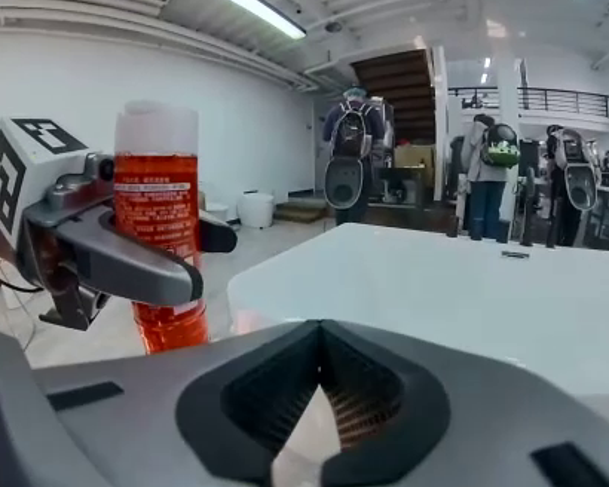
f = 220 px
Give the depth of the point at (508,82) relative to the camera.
The camera is 1622 mm from the point at (508,82).

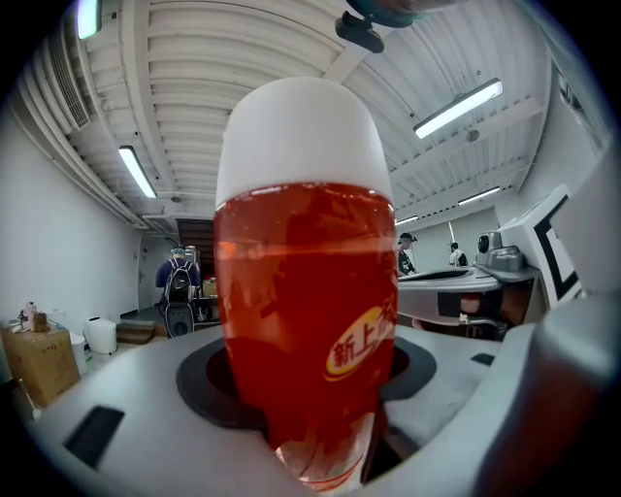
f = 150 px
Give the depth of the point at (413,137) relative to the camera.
The camera is 1539 mm from the point at (413,137).

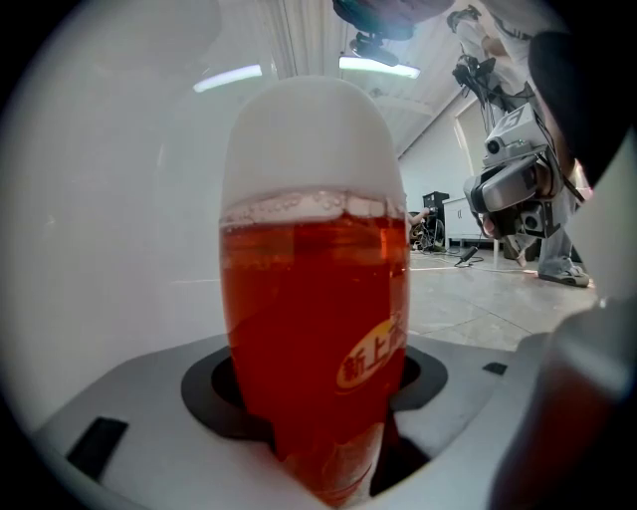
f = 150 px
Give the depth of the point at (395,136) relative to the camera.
The camera is 3192 mm from the point at (395,136).

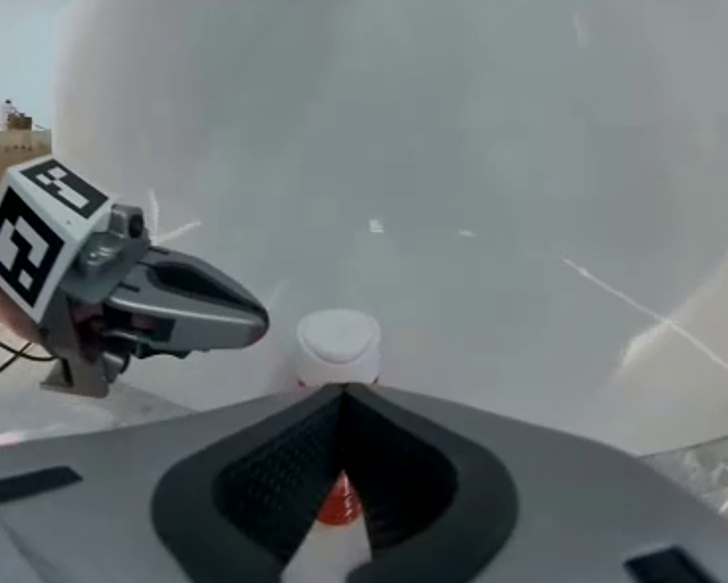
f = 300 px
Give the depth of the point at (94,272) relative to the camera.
The camera is 125 mm from the point at (94,272).

